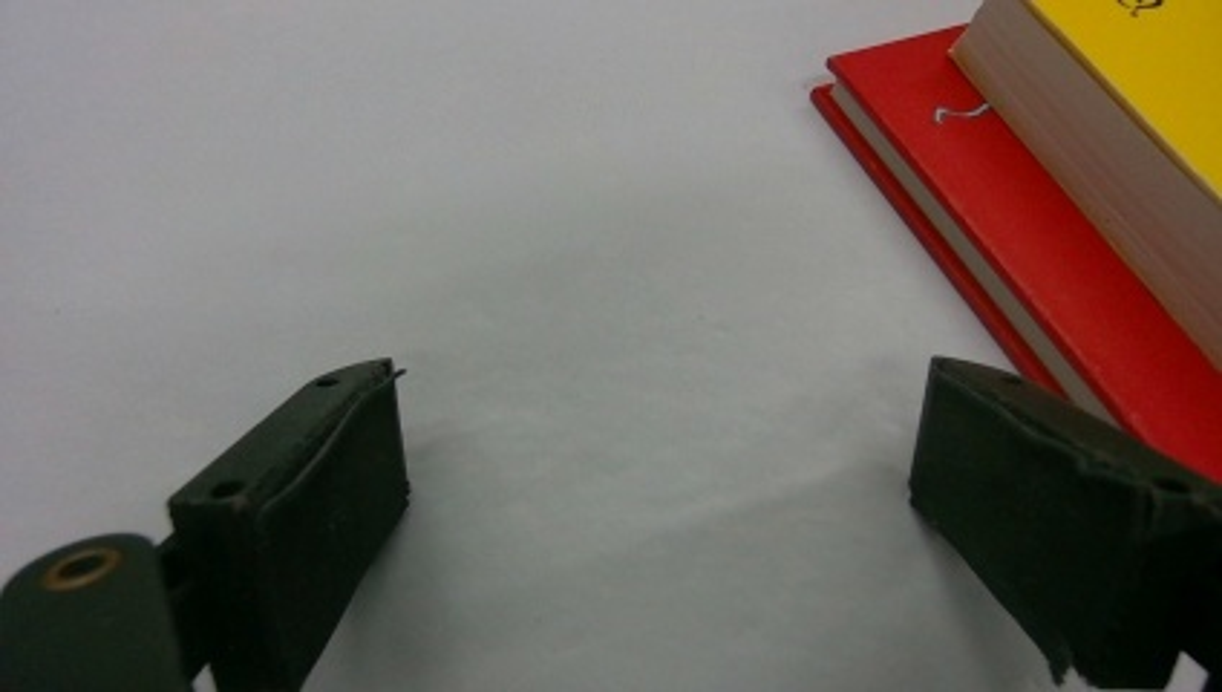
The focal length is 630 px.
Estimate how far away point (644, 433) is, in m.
0.104
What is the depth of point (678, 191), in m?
0.129
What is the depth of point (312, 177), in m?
0.131
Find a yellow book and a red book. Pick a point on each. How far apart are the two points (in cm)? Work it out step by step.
Yellow book: pixel (1139, 99), depth ≈ 10.1 cm
Red book: pixel (1070, 243), depth ≈ 10.9 cm
Difference in the image plane ≈ 2.3 cm
Depth difference = 10.9 − 10.1 = 0.8 cm
Distance = √(difference in the image plane² + depth difference²) = √(2.3² + 0.8²) = 2.4 cm
